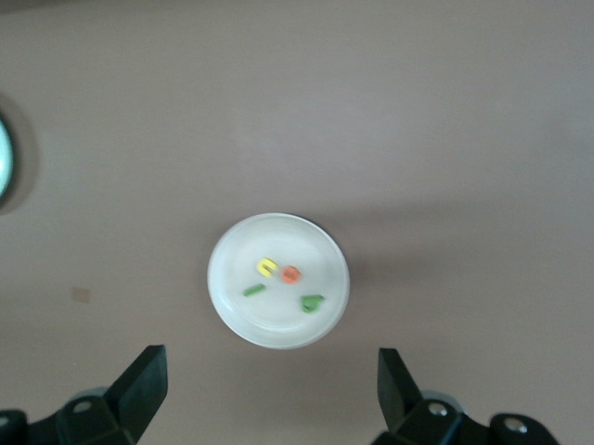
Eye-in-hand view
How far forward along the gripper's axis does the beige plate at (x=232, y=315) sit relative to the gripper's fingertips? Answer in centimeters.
35.6 centimeters
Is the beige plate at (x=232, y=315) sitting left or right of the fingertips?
Left
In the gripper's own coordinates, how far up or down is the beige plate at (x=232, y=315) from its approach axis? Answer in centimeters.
Down 11.8 centimeters
